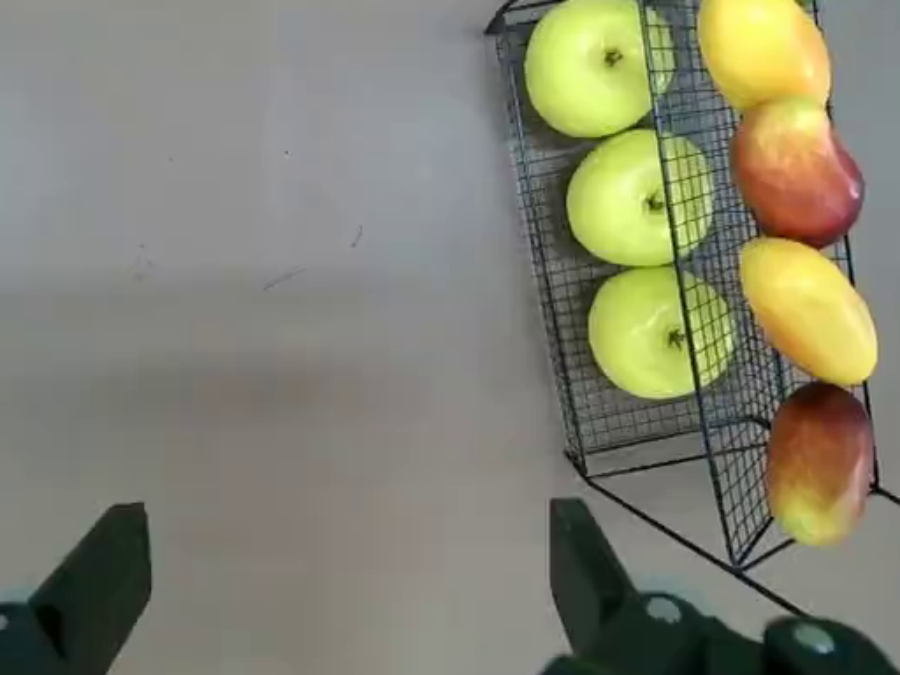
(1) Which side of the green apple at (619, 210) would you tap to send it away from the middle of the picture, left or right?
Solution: Left.
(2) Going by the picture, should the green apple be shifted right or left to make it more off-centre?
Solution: Right.
